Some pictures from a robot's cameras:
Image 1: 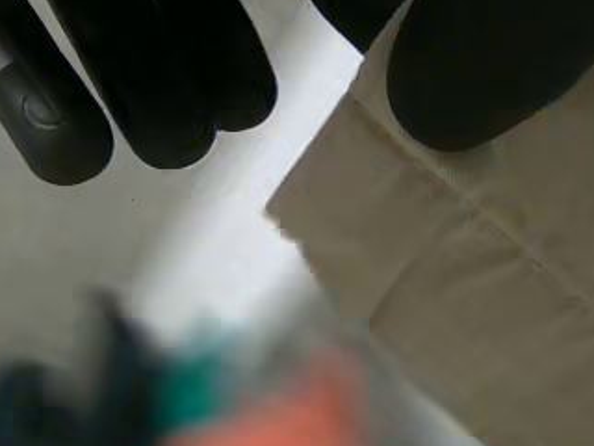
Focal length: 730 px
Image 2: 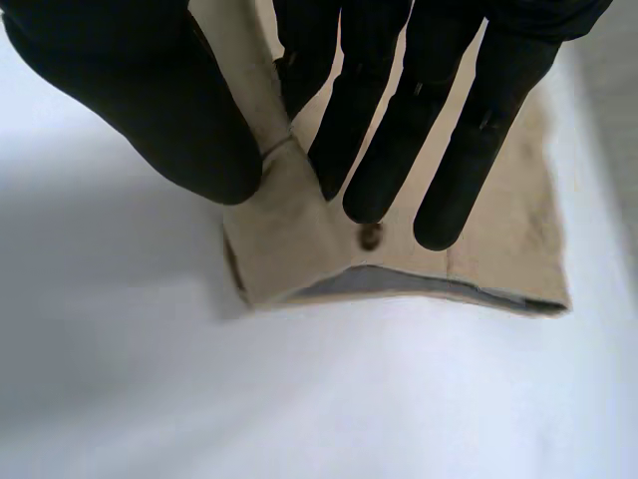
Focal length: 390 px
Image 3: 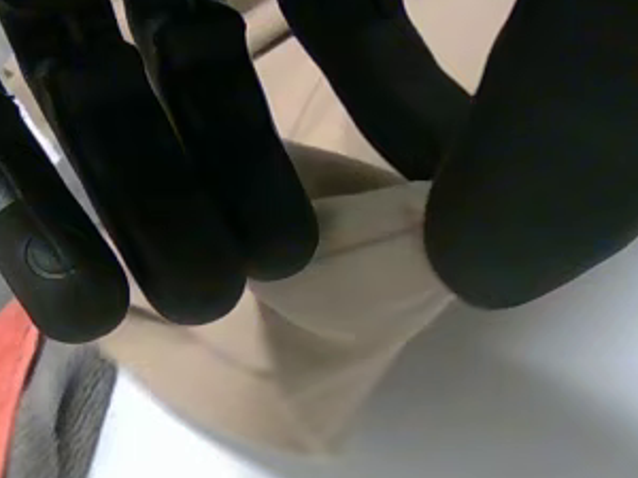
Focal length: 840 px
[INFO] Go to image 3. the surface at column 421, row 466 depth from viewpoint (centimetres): 24.5
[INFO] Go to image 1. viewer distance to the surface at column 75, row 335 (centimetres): 65.4
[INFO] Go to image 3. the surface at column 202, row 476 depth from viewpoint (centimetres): 28.9
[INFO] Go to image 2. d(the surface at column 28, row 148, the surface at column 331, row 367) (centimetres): 17.1
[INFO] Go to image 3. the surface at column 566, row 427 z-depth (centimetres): 22.8
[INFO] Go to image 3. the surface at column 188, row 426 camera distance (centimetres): 30.6
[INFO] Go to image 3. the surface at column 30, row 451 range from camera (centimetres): 31.2
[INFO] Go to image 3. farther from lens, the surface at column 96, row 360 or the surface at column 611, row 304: surface at column 96, row 360
